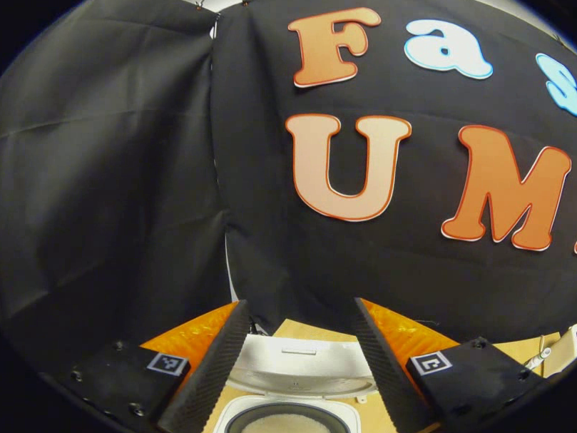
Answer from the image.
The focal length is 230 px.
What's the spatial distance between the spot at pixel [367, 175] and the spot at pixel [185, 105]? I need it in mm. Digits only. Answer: 632
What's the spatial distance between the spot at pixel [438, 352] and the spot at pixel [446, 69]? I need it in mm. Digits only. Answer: 612
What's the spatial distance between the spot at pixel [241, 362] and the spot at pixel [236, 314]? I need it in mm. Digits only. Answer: 78
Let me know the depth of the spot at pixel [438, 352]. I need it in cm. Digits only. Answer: 6.2
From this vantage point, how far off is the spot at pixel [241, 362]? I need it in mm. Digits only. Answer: 153
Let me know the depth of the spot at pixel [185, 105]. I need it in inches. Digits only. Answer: 24.6
